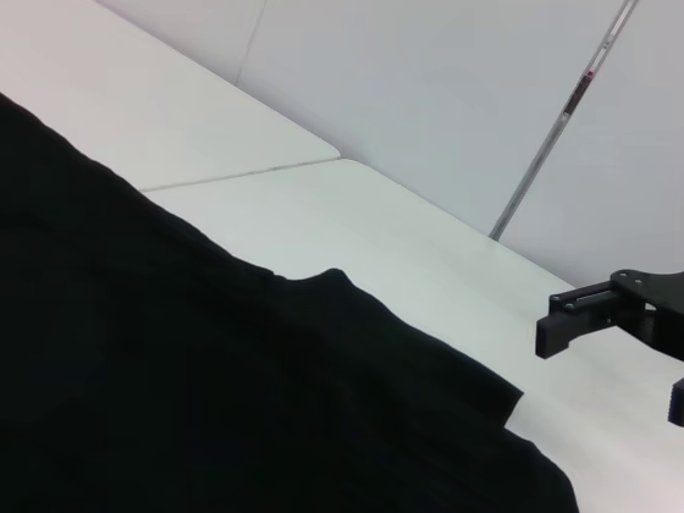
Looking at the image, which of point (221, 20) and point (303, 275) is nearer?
point (303, 275)

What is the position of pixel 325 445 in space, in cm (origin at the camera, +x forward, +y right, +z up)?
(38.1, -0.8, -9.7)

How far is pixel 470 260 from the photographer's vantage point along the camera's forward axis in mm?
762

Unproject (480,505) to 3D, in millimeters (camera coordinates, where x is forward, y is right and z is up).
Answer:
(393, 73, -131)

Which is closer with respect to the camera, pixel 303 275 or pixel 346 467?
pixel 346 467

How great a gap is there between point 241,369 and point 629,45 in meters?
0.567

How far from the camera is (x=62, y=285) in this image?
411mm

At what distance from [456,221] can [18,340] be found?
59.1cm

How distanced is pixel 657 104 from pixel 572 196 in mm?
124

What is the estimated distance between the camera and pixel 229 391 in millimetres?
387

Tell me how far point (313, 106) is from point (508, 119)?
0.797 ft

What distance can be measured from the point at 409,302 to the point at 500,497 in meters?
0.220

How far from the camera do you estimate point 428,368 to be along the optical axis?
0.488 m

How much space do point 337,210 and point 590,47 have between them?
31.6 cm

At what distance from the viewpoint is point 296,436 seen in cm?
37.8

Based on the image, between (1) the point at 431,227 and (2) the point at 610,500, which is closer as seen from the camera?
(2) the point at 610,500

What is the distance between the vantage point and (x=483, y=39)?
0.823m

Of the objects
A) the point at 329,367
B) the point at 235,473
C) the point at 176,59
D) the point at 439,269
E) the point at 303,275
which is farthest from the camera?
the point at 176,59

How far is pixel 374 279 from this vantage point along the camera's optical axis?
0.614 metres

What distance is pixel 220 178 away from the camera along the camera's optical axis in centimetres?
65.9

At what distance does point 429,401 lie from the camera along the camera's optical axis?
0.450 m

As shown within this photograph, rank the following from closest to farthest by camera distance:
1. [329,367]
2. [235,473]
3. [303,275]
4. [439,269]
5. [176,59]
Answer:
[235,473] < [329,367] < [303,275] < [439,269] < [176,59]

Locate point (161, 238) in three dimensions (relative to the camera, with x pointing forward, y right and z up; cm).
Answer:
(50.2, -12.2, 1.2)
